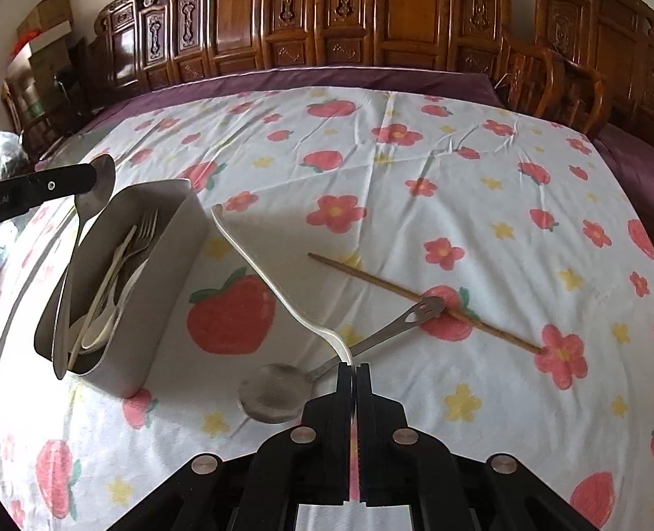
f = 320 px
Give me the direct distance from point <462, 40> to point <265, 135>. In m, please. 0.925 m.
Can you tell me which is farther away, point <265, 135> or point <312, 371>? Point <265, 135>.
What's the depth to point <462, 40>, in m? 0.836 m.
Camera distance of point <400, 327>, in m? 0.226 m.
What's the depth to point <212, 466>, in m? 0.063 m.
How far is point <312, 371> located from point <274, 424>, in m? 0.046 m.
